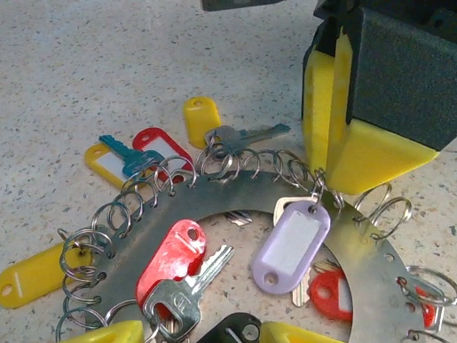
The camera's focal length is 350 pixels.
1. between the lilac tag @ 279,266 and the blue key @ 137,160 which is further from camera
My answer is the blue key.
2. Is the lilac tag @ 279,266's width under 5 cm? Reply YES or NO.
YES
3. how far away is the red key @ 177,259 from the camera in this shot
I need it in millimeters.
Roughly 156 mm.
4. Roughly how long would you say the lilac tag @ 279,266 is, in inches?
1.9 in or so.
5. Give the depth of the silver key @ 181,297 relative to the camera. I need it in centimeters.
Around 14.8 cm.
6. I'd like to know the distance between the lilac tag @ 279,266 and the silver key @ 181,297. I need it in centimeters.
Looks like 4.7 cm.
